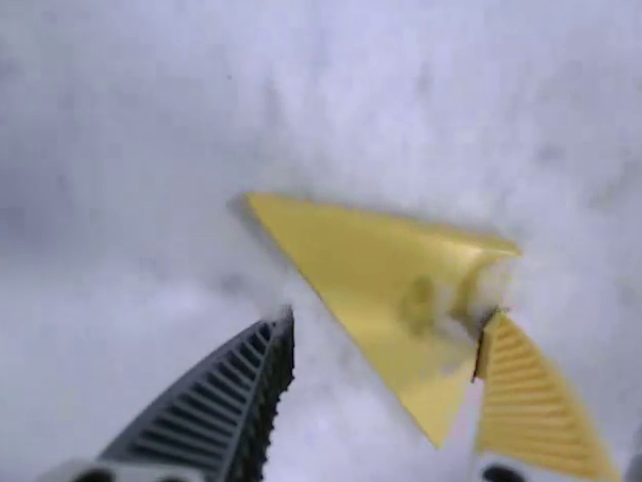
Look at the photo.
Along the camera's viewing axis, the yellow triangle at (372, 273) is thirteen centimetres out.
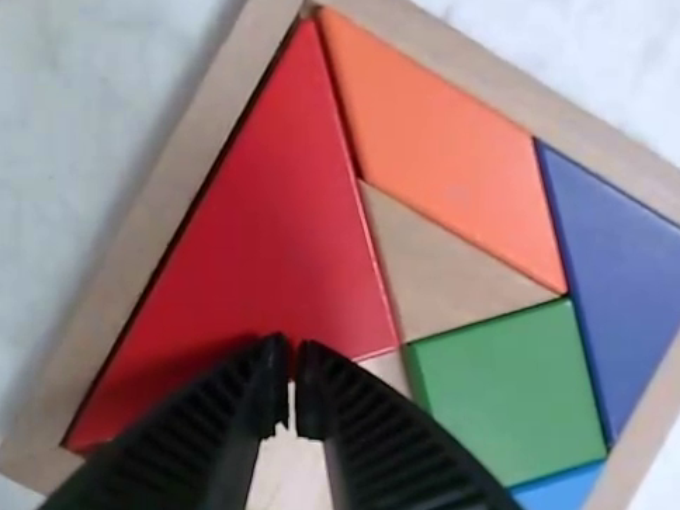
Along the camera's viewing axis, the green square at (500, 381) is thirteen centimetres out.
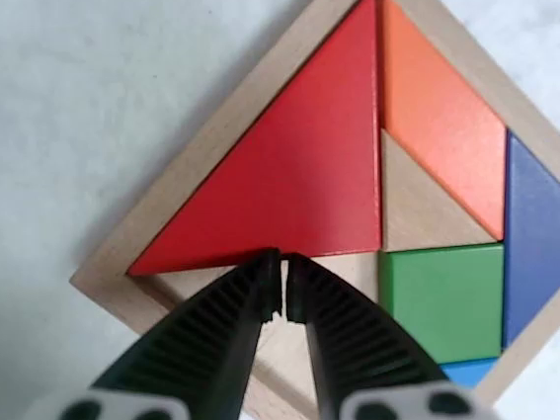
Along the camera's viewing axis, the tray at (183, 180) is twelve centimetres out.
